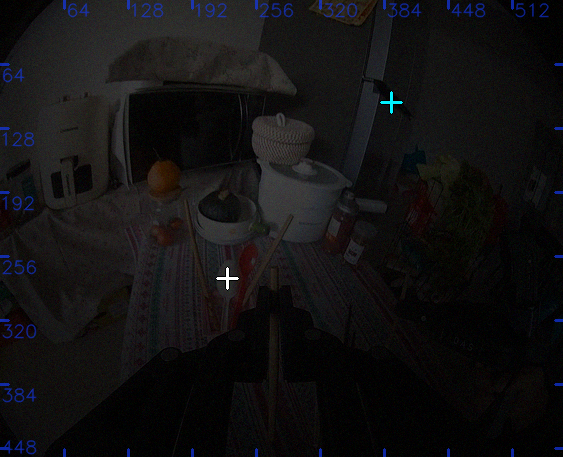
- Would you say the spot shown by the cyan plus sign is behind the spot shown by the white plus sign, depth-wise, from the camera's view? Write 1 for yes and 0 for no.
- 1
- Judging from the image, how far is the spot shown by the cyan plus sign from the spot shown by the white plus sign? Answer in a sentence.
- The distance from the spot shown by the cyan plus sign to the spot shown by the white plus sign is 89.2cm.
